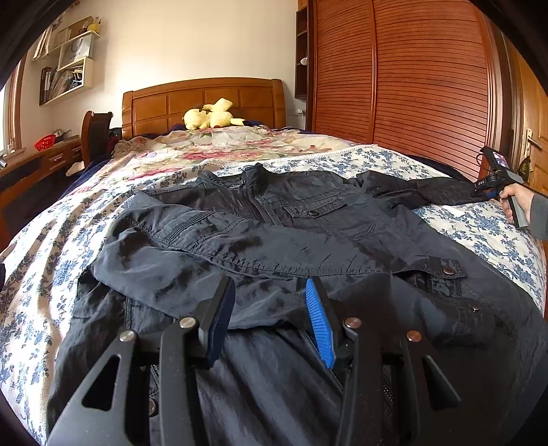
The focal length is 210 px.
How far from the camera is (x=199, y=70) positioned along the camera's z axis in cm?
137.5

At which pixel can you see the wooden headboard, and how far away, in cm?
(205,100), 146.6 cm

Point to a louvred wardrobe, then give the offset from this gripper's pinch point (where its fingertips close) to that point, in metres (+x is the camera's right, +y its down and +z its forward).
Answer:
(403, 75), offset (0.644, -0.779, 0.539)

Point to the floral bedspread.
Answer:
[62, 240]

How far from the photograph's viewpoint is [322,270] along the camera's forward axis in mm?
213

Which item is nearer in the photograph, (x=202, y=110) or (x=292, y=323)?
(x=292, y=323)

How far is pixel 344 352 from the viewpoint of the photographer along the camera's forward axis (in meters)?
0.063

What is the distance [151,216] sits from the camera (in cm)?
28.9

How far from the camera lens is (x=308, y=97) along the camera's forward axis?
4.763 feet

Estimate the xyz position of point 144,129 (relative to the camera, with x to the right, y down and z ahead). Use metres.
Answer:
(-1.048, -0.804, 1.355)

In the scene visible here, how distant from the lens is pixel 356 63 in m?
0.926

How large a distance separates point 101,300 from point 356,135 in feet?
4.506

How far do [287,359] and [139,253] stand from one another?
21.2 cm

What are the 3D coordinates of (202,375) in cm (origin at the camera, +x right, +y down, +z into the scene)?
(-4.6, 9.9, 11.1)

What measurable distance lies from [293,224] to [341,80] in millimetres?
1340

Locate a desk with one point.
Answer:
[34,164]

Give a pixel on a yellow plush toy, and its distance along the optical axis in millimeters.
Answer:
[212,115], 1402 millimeters

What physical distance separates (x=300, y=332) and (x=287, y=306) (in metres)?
0.025

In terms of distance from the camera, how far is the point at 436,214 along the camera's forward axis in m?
0.362

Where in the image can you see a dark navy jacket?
(274, 219)

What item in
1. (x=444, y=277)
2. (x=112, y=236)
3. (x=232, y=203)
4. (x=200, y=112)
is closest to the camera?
(x=444, y=277)

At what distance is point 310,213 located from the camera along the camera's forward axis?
350mm
